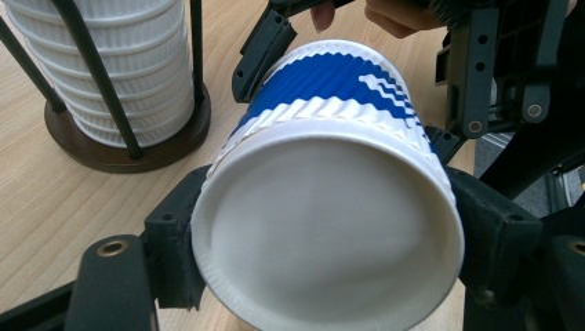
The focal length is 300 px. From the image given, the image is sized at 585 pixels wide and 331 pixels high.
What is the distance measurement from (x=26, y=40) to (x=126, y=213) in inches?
3.98

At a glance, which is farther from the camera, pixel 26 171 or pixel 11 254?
pixel 26 171

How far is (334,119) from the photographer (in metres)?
0.06

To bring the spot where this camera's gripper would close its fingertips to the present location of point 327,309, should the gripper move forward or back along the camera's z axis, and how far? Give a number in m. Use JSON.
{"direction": "back", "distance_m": 0.035}

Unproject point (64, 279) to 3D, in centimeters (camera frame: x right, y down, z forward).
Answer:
(-12.3, 6.1, 15.9)

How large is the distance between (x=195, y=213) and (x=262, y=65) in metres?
0.08

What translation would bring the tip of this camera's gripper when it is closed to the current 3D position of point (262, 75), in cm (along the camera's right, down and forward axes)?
(-2.2, -4.5, 1.1)

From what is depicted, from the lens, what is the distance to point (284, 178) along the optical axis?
0.07m

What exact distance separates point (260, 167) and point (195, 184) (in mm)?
32

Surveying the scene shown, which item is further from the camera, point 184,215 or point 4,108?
point 4,108

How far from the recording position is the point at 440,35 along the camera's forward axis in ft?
1.24

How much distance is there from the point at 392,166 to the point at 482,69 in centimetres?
8.3

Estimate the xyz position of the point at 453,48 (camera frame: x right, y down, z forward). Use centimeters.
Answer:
(6.7, -4.9, 12.5)

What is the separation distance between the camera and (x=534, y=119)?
0.12 m

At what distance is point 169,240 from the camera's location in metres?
0.07

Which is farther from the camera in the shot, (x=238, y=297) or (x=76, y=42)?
(x=76, y=42)

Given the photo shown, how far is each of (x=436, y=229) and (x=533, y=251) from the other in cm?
2.2

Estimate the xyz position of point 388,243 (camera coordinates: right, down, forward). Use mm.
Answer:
(23, 18, 71)

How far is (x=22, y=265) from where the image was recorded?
15.9 cm

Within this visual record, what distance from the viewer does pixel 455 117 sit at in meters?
0.12

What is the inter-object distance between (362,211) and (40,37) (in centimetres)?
15.5

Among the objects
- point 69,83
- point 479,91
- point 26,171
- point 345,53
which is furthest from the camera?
point 26,171

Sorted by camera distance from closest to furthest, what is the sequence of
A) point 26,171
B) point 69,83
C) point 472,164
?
point 69,83 < point 26,171 < point 472,164

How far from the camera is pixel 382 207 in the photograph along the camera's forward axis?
2.65 inches

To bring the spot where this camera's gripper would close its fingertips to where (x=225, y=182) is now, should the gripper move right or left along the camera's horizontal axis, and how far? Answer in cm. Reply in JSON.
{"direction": "left", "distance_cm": 2.4}

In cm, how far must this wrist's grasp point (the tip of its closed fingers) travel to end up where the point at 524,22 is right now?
10.2

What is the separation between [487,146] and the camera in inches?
48.48
